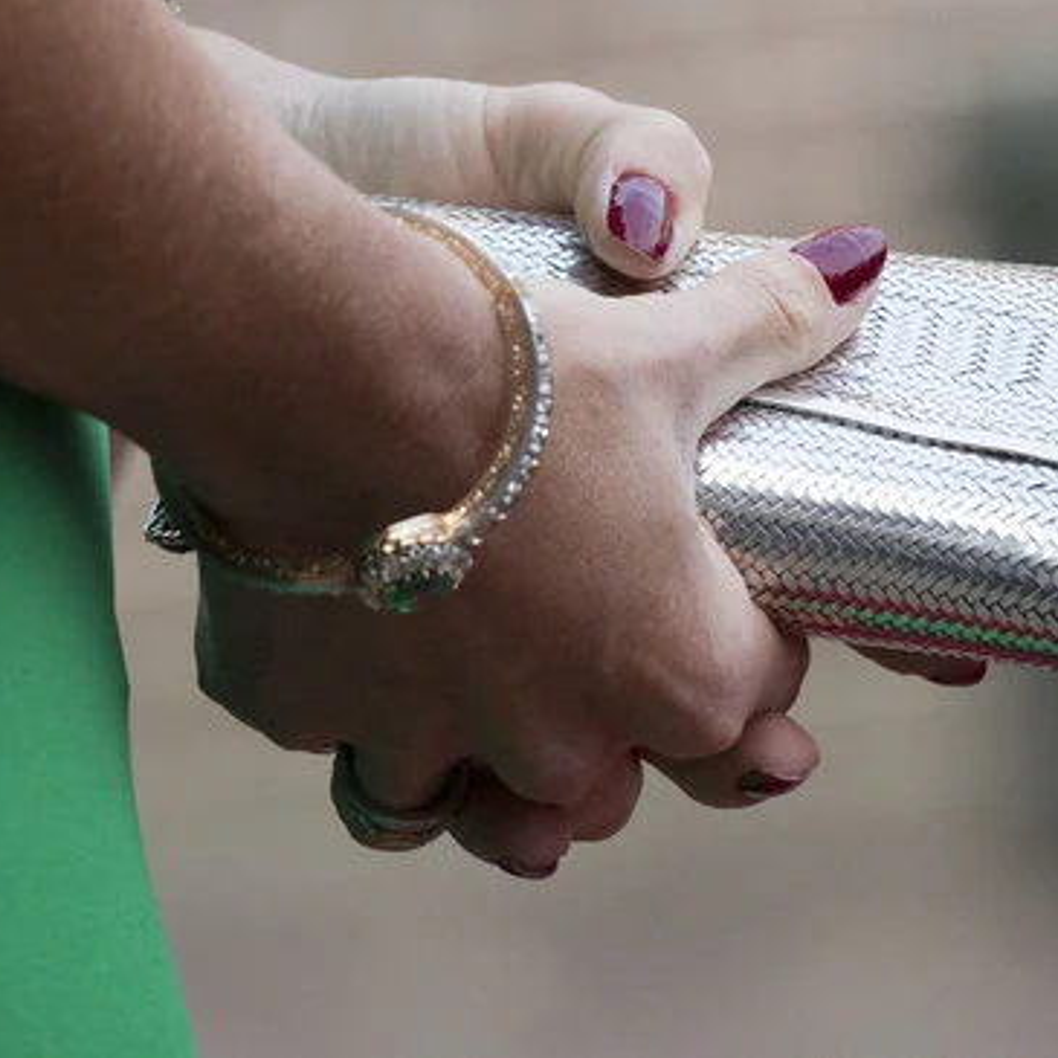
1. Is the distance from the camera to the gold bracelet greater than the distance to the gold ring? Yes or no?
no
2. Depth of the spot at pixel [413, 801] from the viewer in inches? Reply in plain English.
The spot at pixel [413, 801] sits 33.3 in from the camera.
3. Depth to the silver clutch purse, please. (Unit: inches) Reply in plain English.
Seen from the camera, the silver clutch purse lies at a depth of 33.2 in.
4. From where this photo was taken, how far away is the spot at pixel [88, 717] in inches? Reply in plain English.
The camera is separated from the spot at pixel [88, 717] by 28.5 in.
5. Judge whether the spot at pixel [647, 317] lies more than 65 in away from the camera. Yes or no?
no
6. From where this photo was taken, how far away is the spot at pixel [271, 349] in inches? Reply in plain English.
Measured from the camera, the spot at pixel [271, 349] is 28.4 in away.
